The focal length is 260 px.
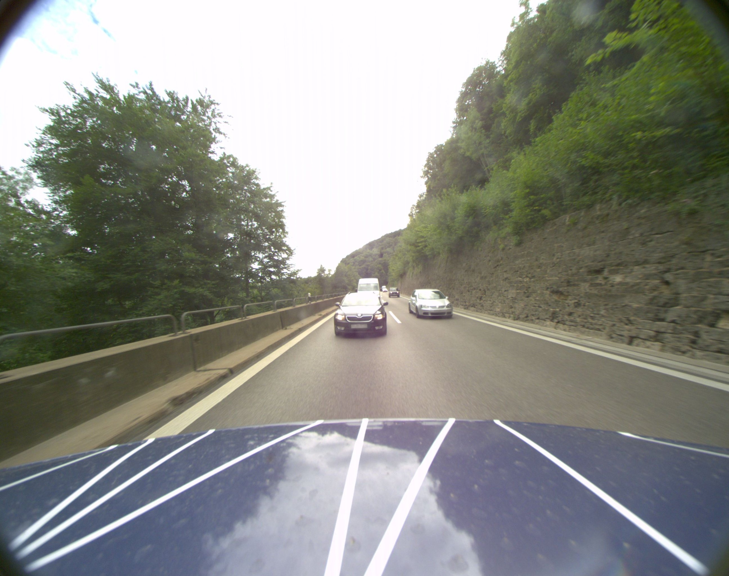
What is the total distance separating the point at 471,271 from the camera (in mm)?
16396

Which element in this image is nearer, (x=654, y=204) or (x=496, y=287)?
(x=654, y=204)

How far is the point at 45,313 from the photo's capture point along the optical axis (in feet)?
42.0

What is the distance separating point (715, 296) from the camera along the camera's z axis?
180 inches

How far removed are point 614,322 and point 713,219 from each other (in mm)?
2635

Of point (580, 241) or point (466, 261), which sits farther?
point (466, 261)

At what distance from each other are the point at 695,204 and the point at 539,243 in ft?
15.8

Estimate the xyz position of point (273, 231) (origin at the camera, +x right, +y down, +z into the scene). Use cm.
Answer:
(-960, -615, 2666)

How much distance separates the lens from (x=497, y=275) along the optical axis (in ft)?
42.1

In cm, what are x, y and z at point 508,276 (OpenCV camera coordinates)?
(656, -67, 1182)

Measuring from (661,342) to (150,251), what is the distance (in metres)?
21.9

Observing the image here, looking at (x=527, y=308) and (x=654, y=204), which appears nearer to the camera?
(x=654, y=204)

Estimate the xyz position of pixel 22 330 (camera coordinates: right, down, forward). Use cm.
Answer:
(-1519, 175, 1132)

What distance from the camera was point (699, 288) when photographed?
4862 millimetres

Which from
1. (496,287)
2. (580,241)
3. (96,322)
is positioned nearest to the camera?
(580,241)

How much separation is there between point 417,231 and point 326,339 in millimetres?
26931

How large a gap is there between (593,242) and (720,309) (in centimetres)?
347

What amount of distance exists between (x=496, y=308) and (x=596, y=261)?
17.3 feet

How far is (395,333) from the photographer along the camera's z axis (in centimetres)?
922

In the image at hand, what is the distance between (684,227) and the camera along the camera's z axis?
530cm

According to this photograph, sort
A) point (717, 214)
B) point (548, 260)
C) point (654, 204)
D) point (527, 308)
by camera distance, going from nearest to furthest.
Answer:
point (717, 214)
point (654, 204)
point (548, 260)
point (527, 308)

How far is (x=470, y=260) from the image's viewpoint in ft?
55.4

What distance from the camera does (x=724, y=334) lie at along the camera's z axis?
4416mm
